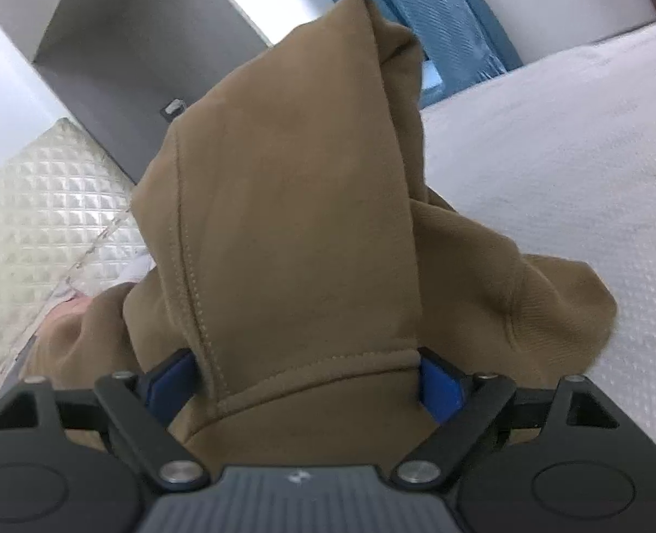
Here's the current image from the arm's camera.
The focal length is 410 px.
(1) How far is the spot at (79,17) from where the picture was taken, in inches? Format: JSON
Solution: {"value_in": 39.2}
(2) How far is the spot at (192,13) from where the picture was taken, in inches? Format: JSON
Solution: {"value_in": 49.3}
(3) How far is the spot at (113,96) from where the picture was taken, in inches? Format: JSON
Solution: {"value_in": 53.1}
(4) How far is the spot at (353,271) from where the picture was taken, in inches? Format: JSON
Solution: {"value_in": 5.3}
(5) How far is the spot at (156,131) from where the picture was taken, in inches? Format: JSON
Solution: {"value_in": 58.2}
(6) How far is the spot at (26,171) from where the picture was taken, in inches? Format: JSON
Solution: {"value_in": 38.1}
